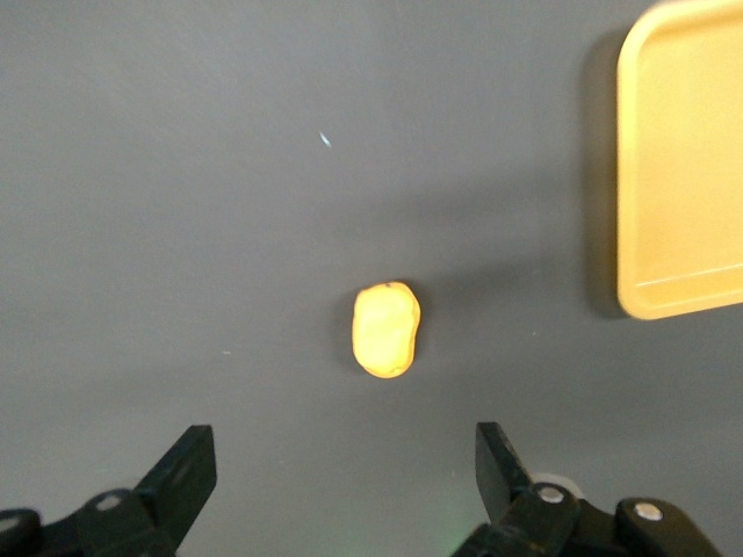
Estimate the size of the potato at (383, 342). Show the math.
Real size ≈ 8.8 cm
Endpoints: (381, 377), (389, 283)
Apparent size = √((389 − 381)² + (377 − 283)²) = 94 px
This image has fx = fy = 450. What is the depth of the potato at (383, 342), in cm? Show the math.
Distance from the camera = focal length × real size / apparent size = 450 × 8.8 / 94 = 42.1 cm
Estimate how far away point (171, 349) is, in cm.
44.0
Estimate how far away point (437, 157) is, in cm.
38.9
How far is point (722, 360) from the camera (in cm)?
47.5
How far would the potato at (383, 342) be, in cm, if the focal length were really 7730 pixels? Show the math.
Distance from the camera = focal length × real size / apparent size = 7730 × 8.8 / 94 = 723.7 cm
